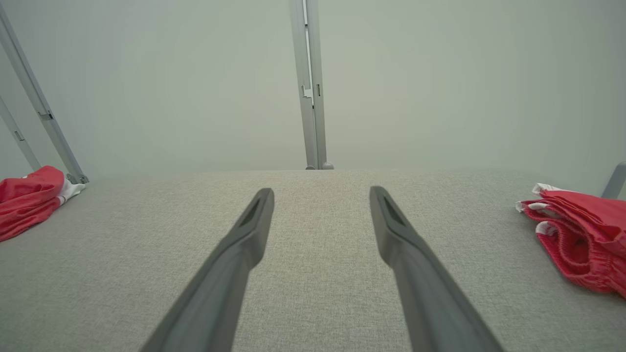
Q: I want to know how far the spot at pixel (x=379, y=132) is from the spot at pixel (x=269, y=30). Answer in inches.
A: 17.6
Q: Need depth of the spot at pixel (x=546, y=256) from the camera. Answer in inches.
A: 9.9
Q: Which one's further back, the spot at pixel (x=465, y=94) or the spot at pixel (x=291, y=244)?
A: spot at pixel (x=465, y=94)
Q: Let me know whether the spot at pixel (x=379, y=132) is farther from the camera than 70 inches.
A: no
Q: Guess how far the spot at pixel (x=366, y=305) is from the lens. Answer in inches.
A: 8.8
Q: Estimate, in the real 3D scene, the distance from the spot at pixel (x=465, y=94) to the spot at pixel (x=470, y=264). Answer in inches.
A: 24.1
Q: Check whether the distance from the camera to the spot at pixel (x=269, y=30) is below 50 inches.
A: yes
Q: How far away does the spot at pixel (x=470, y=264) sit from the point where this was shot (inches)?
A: 9.9
